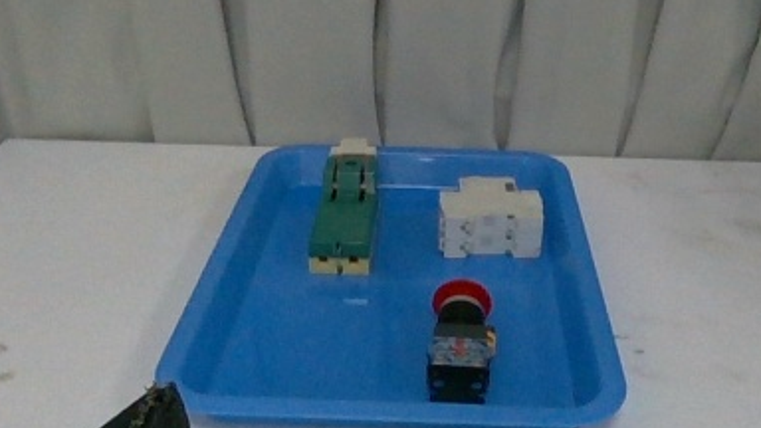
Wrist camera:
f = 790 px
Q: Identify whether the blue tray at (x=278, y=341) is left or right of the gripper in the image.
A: left
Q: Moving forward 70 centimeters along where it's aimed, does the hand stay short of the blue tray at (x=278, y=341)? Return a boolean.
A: false
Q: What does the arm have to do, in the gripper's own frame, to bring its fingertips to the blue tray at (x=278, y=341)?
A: left 10.1 centimeters, down 25.2 centimeters and forward 33.3 centimeters
